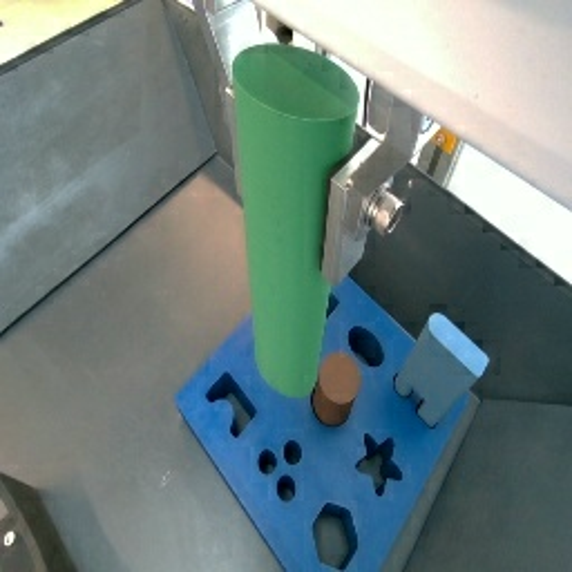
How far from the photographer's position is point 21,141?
454 millimetres

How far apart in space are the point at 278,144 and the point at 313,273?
5.0 cm

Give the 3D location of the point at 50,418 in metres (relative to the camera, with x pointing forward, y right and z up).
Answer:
(0.411, -0.273, -0.119)

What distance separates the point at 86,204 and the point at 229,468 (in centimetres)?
35.8

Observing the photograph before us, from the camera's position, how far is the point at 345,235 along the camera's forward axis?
0.12m

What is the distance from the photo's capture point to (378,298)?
483mm

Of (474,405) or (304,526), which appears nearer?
(304,526)

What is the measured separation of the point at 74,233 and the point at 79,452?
232 mm

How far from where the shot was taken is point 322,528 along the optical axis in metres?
0.36

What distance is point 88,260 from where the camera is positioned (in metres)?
0.51

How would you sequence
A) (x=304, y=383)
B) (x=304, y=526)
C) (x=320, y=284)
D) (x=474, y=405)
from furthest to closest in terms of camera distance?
(x=474, y=405) → (x=304, y=526) → (x=304, y=383) → (x=320, y=284)

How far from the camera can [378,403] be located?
0.38m

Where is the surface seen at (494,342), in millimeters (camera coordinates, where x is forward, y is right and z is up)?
(395, 246, -49)

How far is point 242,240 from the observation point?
530mm

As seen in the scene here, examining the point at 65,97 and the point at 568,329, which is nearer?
the point at 568,329

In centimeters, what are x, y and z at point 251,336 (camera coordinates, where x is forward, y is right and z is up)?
(40.6, -3.3, -4.4)

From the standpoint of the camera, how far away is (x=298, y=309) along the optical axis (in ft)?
0.52

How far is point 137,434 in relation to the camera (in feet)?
1.33

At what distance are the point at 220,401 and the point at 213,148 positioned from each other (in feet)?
1.18

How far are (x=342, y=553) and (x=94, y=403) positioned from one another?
12.30 inches

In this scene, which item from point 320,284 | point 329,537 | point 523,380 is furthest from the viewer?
point 523,380

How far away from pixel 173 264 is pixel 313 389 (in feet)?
0.84

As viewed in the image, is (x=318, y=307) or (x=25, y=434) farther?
(x=25, y=434)
